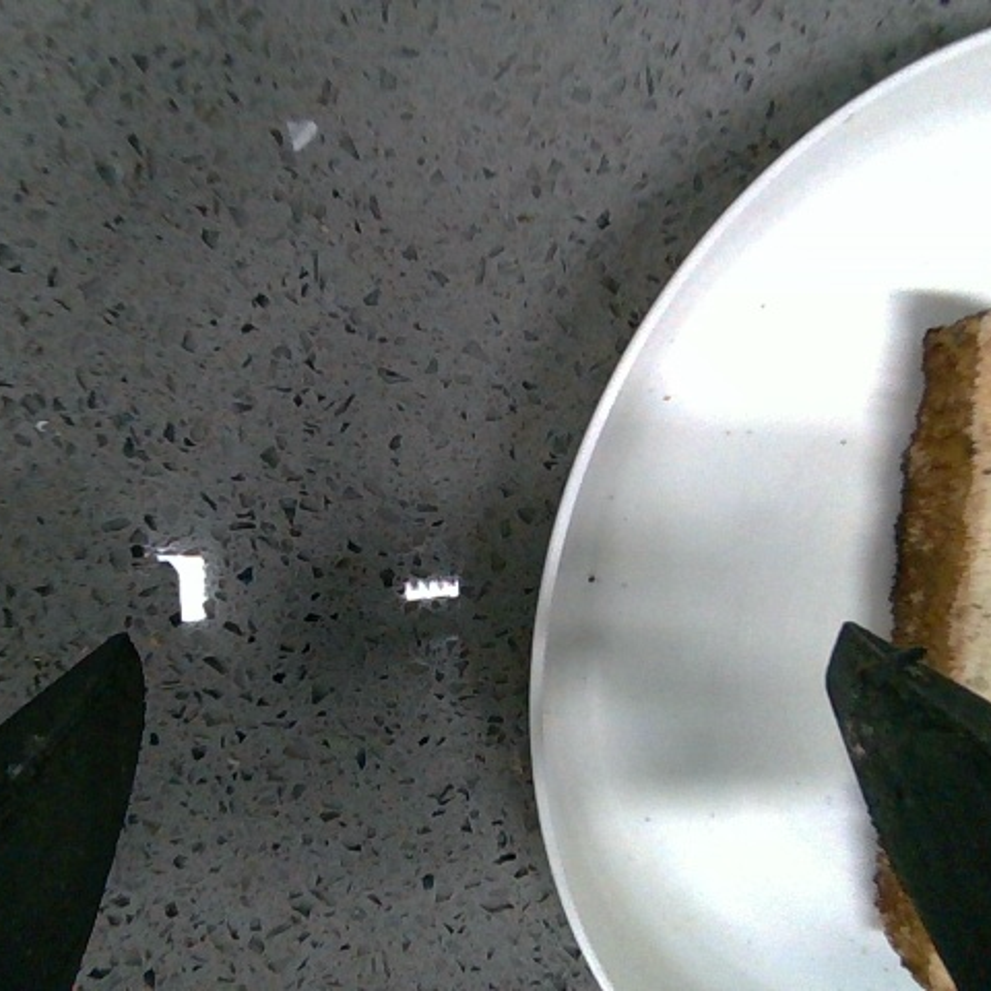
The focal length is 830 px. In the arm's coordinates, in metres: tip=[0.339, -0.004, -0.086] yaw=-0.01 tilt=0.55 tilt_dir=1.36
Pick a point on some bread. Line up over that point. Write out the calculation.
Bread: at (975, 597)
Where the gripper would land: (447, 631)
Gap right in the picture ≈ 0.075 m
Gap up in the picture ≈ 0.007 m
Picture right, in the arm's axes = (cos(yaw), sin(yaw)) = (cos(-0.01), sin(-0.01)) = (1.000, -0.010)
Picture up, in the arm's axes = (-sin(yaw), cos(yaw)) = (0.010, 1.000)
Move = gap right × picture right + gap up × picture up = 0.075 × (1.000, -0.010) + 0.007 × (0.010, 1.000) = (0.075, 0.006) m
Target = tip + move = (0.339, -0.004) + (0.075, 0.006) = (0.414, 0.002) m
Distance to move = √(0.075² + 0.006²) = 0.075 m
Lined up already (within 0.02 m)? 0.075 ≥ 0.02, so no
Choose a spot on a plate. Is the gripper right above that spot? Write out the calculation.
Plate: at (727, 517)
Where the gripper would land: (447, 631)
Gap right in the picture ≈ 0.043 m
Gap up in the picture ≈ 0.018 m
Picture right, in the arm's axes = (cos(yaw), sin(yaw)) = (cos(-0.01), sin(-0.01)) = (1.000, -0.010)
Picture up, in the arm's axes = (-sin(yaw), cos(yaw)) = (0.010, 1.000)
Move = gap right × picture right + gap up × picture up = 0.043 × (1.000, -0.010) + 0.018 × (0.010, 1.000) = (0.043, 0.018) m
Target = tip + move = (0.339, -0.004) + (0.043, 0.018) = (0.382, 0.014) m
Distance to move = √(0.043² + 0.018²) = 0.047 m
Lined up (within 0.02 m)? 0.047 ≥ 0.02, so no
